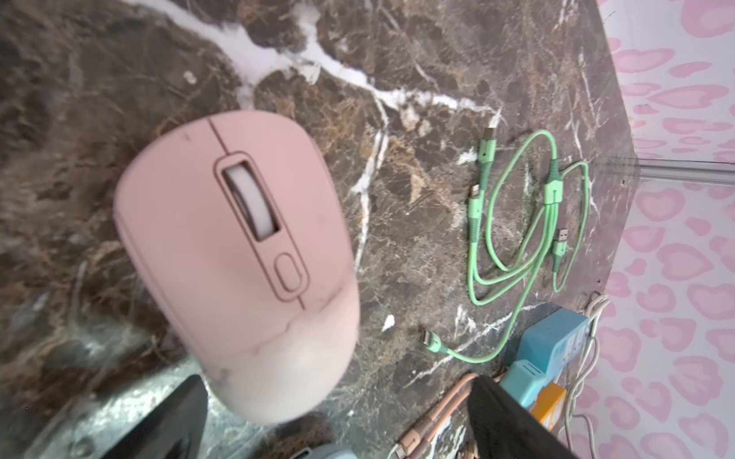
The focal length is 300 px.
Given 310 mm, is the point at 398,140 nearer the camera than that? yes
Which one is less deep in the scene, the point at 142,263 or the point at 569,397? the point at 142,263
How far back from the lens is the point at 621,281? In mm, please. 755 mm
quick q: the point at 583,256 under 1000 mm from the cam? yes
